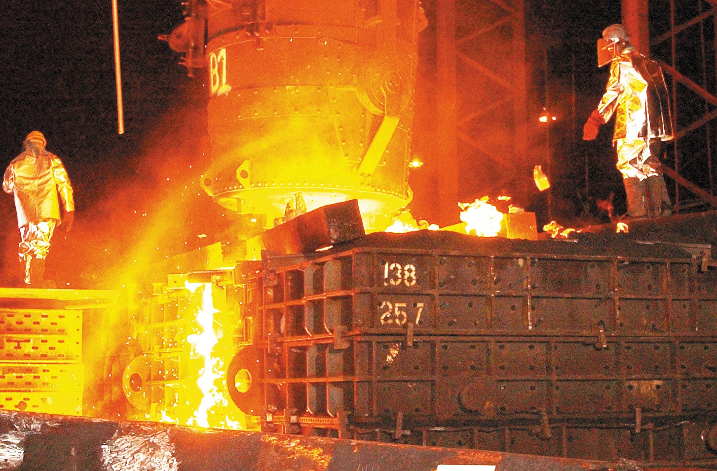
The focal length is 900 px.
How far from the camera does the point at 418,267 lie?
7914 mm

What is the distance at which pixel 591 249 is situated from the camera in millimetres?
8617

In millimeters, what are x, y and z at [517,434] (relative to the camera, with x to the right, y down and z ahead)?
(1393, 1737, 7953)

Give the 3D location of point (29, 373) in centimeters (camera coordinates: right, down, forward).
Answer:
(-426, 179, 1152)

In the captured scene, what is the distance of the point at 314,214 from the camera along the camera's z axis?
841 centimetres

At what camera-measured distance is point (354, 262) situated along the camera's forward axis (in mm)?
7680

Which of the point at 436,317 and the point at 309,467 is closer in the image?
the point at 309,467

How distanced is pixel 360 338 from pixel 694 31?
49.6 ft

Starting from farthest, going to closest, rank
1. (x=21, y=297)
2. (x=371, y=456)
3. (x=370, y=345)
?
(x=21, y=297) → (x=370, y=345) → (x=371, y=456)

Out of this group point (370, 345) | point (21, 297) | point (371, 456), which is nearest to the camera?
point (371, 456)

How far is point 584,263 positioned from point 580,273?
99 millimetres

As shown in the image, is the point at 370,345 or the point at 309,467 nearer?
the point at 309,467

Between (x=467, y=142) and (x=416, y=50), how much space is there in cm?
784

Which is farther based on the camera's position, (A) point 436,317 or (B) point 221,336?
(B) point 221,336

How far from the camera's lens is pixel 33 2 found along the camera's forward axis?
18.1 meters

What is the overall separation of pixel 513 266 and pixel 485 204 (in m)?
2.99

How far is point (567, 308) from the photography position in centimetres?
836

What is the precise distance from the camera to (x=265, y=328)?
368 inches

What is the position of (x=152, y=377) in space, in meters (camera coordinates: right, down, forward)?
(-2.97, 2.05, 12.90)

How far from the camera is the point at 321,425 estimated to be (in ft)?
25.9

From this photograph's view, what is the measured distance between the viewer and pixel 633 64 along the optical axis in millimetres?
9666

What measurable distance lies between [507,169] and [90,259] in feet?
30.4

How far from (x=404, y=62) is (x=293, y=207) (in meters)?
2.40
